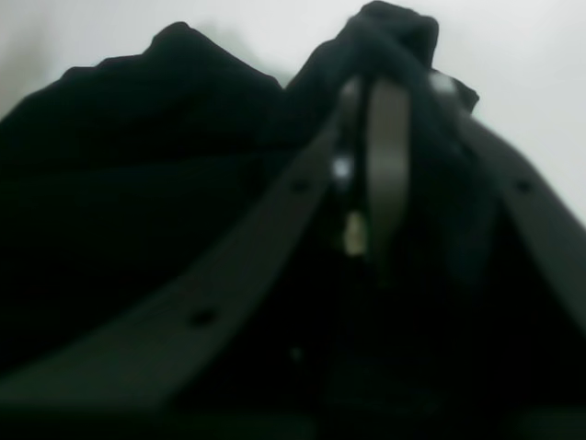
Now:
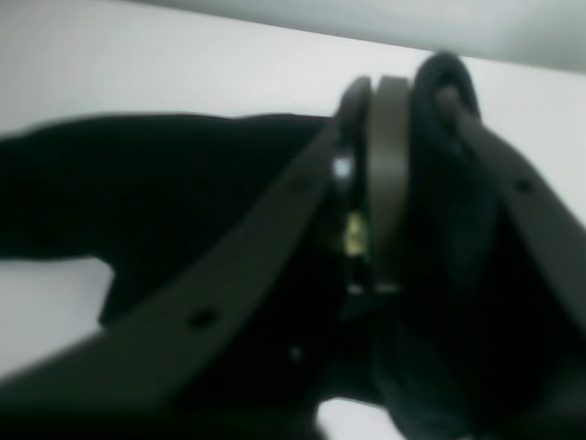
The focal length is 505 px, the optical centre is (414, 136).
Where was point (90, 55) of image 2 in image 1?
out of view
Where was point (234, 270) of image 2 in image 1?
on the gripper
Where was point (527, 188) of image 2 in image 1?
on the gripper
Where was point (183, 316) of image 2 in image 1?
on the gripper
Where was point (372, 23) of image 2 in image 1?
out of view
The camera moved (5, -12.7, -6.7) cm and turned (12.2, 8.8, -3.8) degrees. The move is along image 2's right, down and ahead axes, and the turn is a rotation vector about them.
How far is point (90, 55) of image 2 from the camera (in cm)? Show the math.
Same point in image 1: out of view, so can't triangulate
Depth ≈ 60.0 cm
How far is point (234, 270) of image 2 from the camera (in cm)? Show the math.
Same point in image 1: it moves with the camera, so can't triangulate
Depth ≈ 6.6 cm
